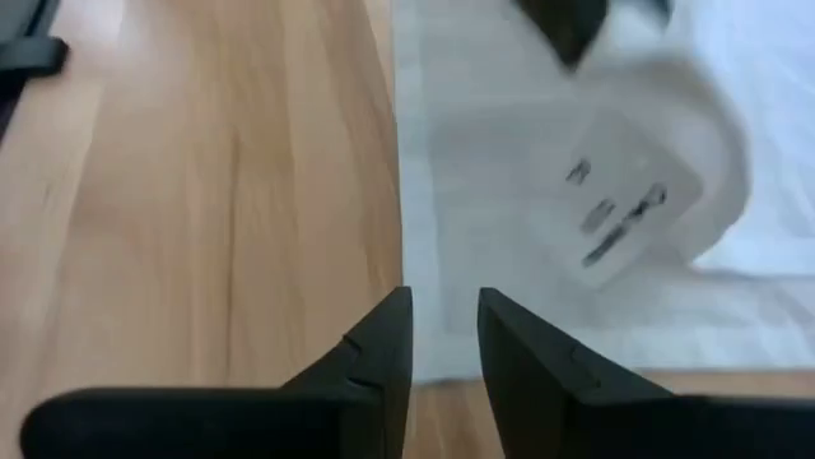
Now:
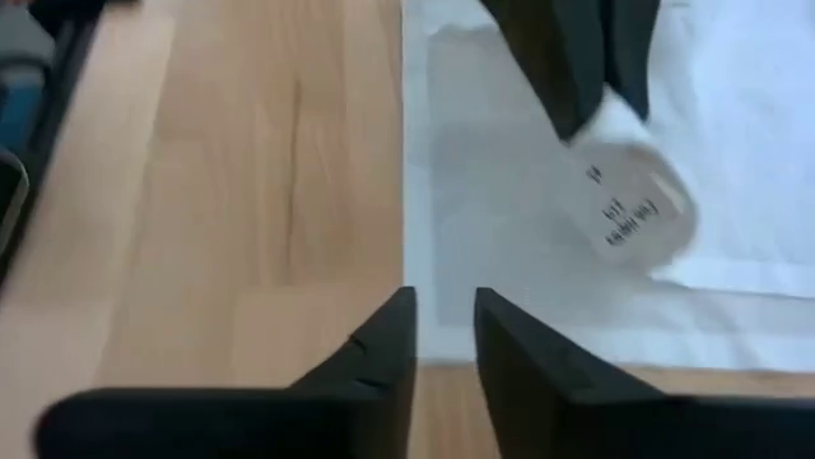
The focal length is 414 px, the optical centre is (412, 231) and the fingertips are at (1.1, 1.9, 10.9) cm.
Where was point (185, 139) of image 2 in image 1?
[106, 218]
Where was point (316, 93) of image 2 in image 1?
[258, 149]
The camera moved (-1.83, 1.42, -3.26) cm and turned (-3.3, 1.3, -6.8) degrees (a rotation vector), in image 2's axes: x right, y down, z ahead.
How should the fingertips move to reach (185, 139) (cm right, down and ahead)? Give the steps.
Match in image 1: (106, 218)
Lens distortion: small
Without the rotation = (106, 218) rotated by (3.3, -1.3, 6.8) degrees = (95, 156)
Disparity in x = 95 - 185 = -90 px
Pixels from centre = 95 - 412 = -317 px
Depth = (focal length · move right - pixels from centre · move ahead) / disparity = (414 · (-1.83) - (-317) · (-3.26)) / (-90) = (-757.62 - 1033.42) / (-90) = -1791.04 / (-90) = 19.9 cm
Right of the camera = (x - centre x) · depth / focal length = (185 - 412) · 19.9 / 414 = -10.9 cm
Down from the camera = (y - centre y) · depth / focal length = (139 - 231) · 19.9 / 414 = -4.4 cm
From the fingertips = (right, down, depth) - fingertips = (-10.9, -4.4, 19.9) - (1.1, 1.9, 10.9) = (-12.0, -6.3, 9.0) cm
Between the fingers? no
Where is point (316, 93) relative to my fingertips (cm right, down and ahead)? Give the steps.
Match in image 1: (258, 149)
Lens distortion: small
Without the rotation = (258, 149) rotated by (3.3, -1.3, 6.8) degrees = (257, 104)
Disparity in x = 257 - 316 = -59 px
Pixels from centre = 257 - 412 = -155 px
Depth = (focal length · move right - pixels from centre · move ahead) / disparity = (414 · (-1.83) - (-155) · (-3.26)) / (-59) = (-757.62 - 505.3) / (-59) = -1262.92 / (-59) = 21.4 cm
Right of the camera = (x - centre x) · depth / focal length = (316 - 412) · 21.4 / 414 = -5.0 cm
Down from the camera = (y - centre y) · depth / focal length = (93 - 231) · 21.4 / 414 = -7.1 cm
From the fingertips = (right, down, depth) - fingertips = (-5.0, -7.1, 21.4) - (1.1, 1.9, 10.9) = (-6.1, -9.0, 10.5) cm
Between the fingers? no
